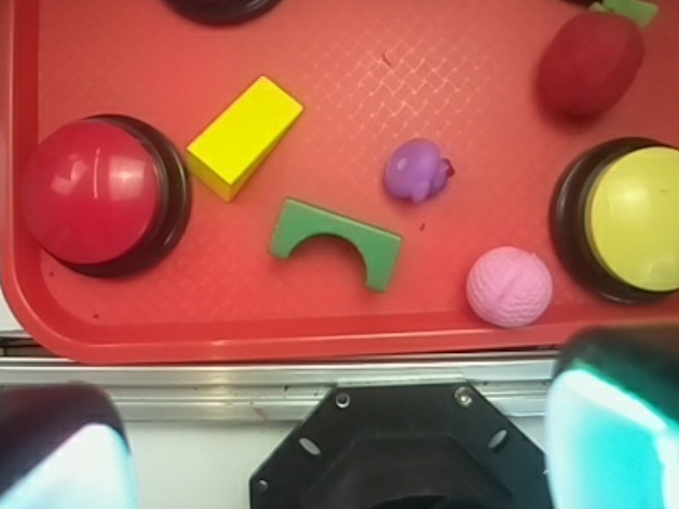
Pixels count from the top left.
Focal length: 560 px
The estimated depth of the red plastic tray at column 71, row 315 from the camera is 298 millimetres.
The direct distance between the pink textured ball at column 509, row 284 and the yellow block at column 244, row 132 works out to 153 millimetres.
The depth of the yellow block at column 244, row 132 is 284 millimetres.
The depth of the red button at column 93, row 191 is 267 millimetres.
